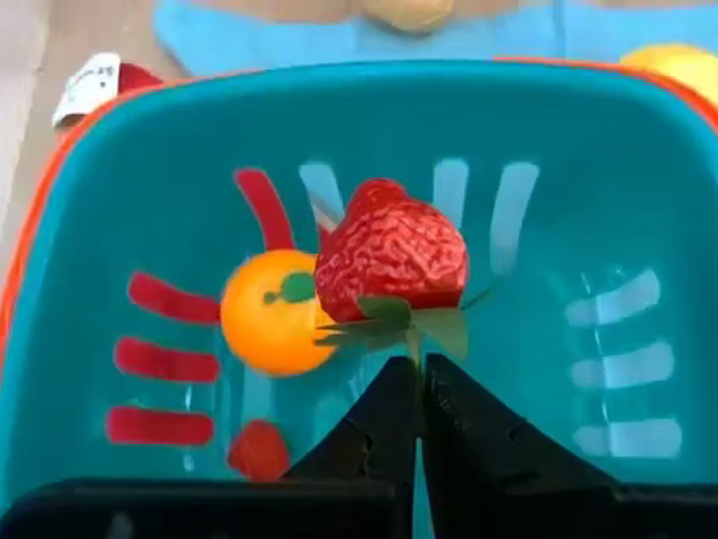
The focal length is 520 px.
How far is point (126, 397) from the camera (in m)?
0.20
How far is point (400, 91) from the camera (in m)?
0.16
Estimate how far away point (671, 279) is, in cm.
17.3
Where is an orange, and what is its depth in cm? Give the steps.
Position in the image: (268, 324)
Edges: (258, 255), (290, 375)
Size in pixels = √((290 - 258)² + (375 - 255)²) = 124 px
Physical size ≈ 4.9 cm
Depth = focal length · physical size / size in pixels = 520 · 4.9 / 124 = 20.5 cm
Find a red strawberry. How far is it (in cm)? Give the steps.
Position in the image: (392, 252)
Edges: (319, 256), (460, 236)
Size in pixels = √((460 - 319)² + (256 - 236)²) = 142 px
Physical size ≈ 3.2 cm
Depth = focal length · physical size / size in pixels = 520 · 3.2 / 142 = 11.7 cm
